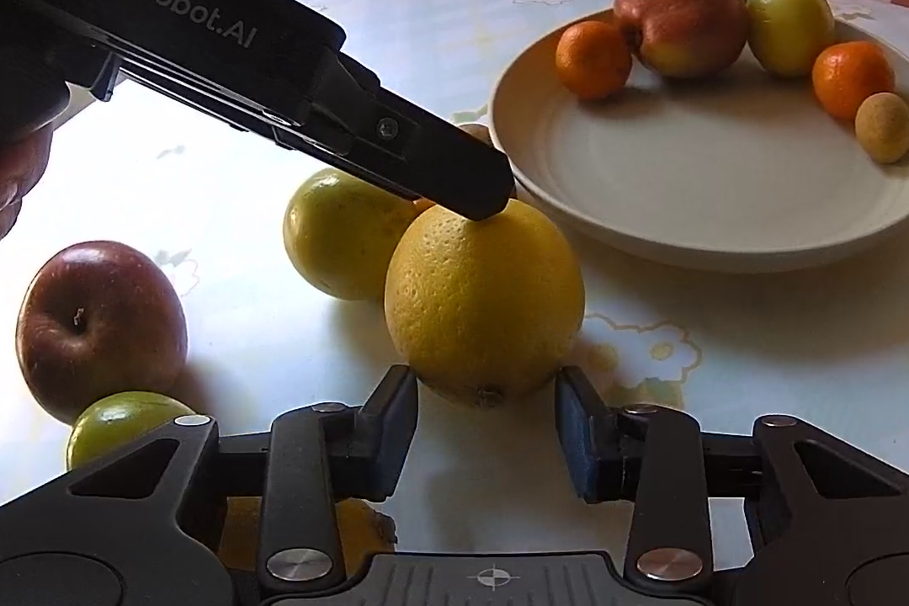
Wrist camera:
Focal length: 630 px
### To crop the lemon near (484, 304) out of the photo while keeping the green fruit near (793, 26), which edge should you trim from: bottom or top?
Bottom

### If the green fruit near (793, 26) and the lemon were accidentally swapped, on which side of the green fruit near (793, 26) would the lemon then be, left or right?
Right

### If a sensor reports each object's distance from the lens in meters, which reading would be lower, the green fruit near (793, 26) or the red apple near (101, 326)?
The red apple

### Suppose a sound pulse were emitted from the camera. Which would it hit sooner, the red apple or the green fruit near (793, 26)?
The red apple

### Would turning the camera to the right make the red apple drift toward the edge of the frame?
Yes

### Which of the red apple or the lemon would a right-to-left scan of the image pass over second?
The red apple

